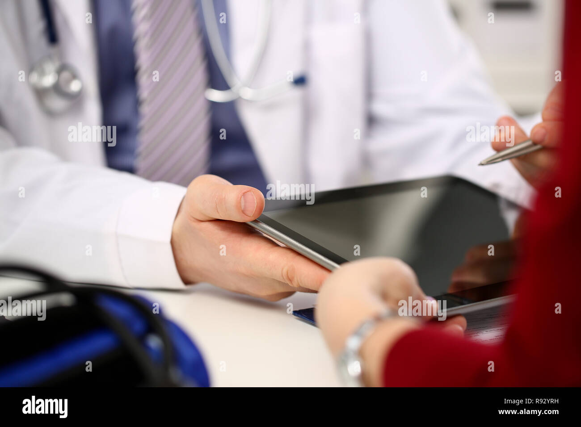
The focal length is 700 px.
If I'm looking through this camera, how far away is the stethoscope chest piece?
Options: 724 mm | 418 mm | 2173 mm | 1254 mm
724 mm
i need the depth for the digital tablet
Options: 1159 mm | 113 mm | 245 mm | 533 mm
533 mm
Using depth, how far is the stethoscope chest piece at (55, 84) from the silver pen at (511, 152)?
Options: 279 mm | 461 mm
461 mm
